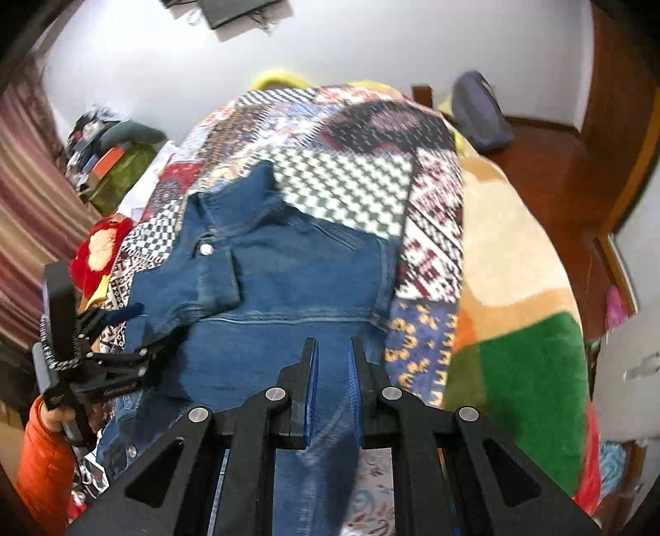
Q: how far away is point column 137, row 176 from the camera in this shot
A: Roughly 1.213 metres.
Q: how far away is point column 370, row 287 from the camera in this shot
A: Roughly 0.242 metres.
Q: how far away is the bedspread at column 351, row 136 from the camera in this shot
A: Roughly 0.398 metres.
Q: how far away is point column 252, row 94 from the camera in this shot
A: Roughly 0.600 metres.
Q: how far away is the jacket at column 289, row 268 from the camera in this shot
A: Roughly 0.292 metres.
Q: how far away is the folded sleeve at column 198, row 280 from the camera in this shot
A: Roughly 0.321 metres.
